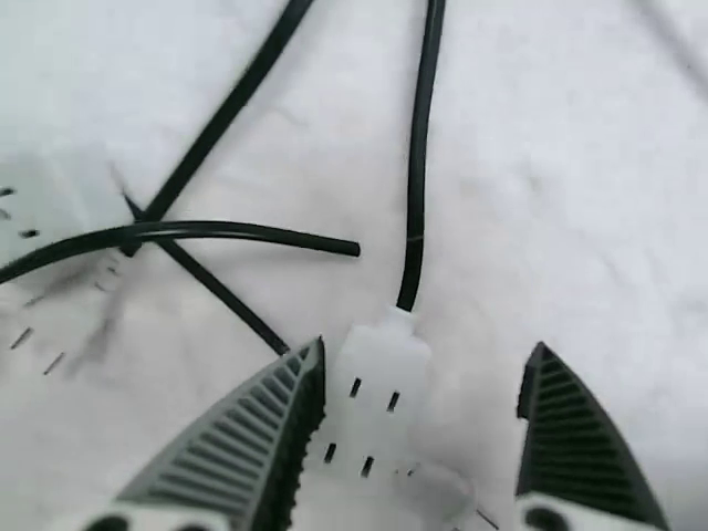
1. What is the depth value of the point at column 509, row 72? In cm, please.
around 14 cm
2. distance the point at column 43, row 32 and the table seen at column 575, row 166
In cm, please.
around 16 cm
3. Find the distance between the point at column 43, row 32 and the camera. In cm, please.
around 15 cm
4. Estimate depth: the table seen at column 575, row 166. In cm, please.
around 15 cm
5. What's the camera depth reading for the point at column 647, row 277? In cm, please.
around 16 cm
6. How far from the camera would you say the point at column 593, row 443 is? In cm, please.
around 9 cm
